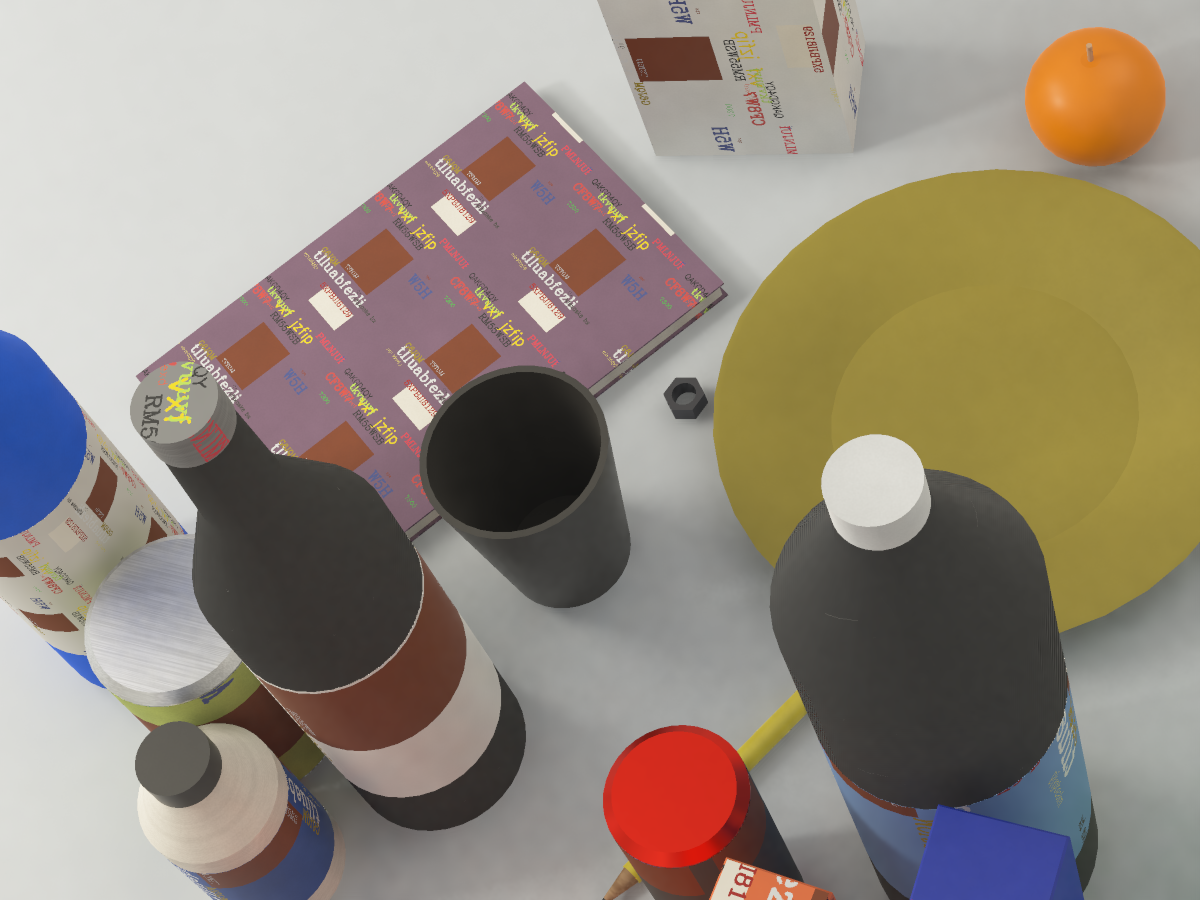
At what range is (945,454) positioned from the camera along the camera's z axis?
1104 millimetres

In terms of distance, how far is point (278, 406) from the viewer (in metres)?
1.19

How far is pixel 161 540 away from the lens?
3.443 feet

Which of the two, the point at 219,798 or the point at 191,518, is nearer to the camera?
the point at 219,798

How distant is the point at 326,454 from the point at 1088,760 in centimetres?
36.2

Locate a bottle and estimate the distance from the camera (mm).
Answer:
(929, 657), 793 mm

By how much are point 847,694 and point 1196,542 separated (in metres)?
0.28

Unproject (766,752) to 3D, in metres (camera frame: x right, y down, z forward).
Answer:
(0.067, 0.122, 1.059)

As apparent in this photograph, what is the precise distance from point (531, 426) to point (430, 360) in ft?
0.33

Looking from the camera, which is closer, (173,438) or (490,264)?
(173,438)

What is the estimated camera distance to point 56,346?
48.97 inches

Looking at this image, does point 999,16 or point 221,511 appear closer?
point 221,511

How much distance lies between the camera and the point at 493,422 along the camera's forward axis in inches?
42.87

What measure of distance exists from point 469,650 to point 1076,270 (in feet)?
1.04

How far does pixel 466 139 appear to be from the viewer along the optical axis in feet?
4.04

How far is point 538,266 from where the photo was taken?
1.19 metres

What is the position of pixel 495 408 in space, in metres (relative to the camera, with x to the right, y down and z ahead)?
(-0.043, -0.017, 1.083)

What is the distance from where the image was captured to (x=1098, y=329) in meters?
1.11
